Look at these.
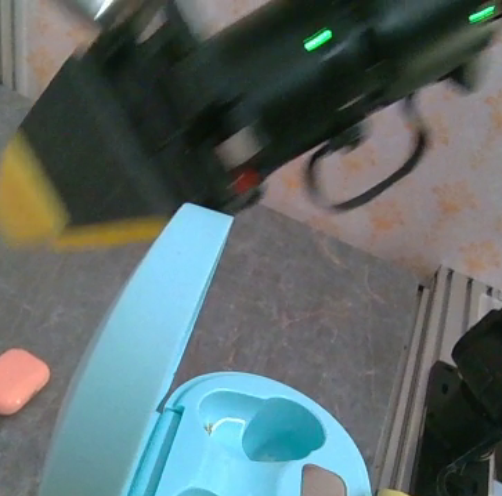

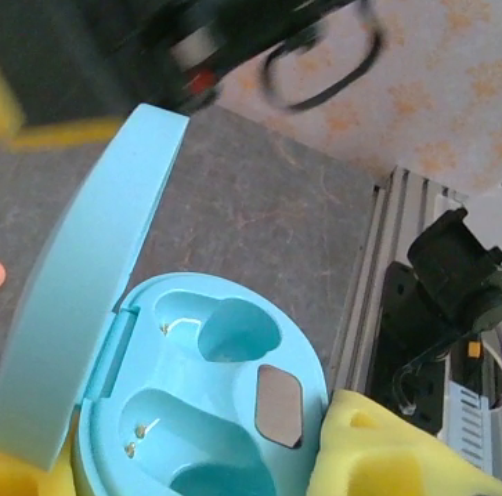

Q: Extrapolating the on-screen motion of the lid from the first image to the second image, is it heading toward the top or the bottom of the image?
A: the top
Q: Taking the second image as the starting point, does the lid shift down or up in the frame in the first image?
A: down
